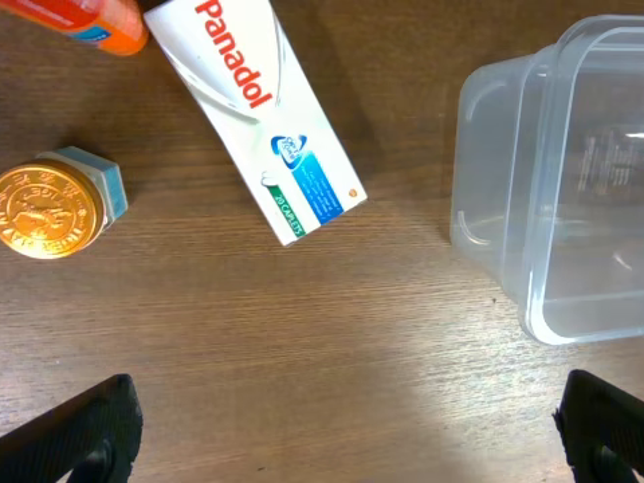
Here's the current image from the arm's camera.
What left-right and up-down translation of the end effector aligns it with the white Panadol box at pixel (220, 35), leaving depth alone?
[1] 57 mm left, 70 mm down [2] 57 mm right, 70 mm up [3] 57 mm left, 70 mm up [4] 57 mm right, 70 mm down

[3]

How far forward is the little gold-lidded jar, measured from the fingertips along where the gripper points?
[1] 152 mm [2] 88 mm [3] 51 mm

[2]

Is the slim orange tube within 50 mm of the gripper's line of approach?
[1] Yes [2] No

[2]

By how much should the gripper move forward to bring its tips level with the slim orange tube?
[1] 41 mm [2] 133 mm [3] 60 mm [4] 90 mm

[4]

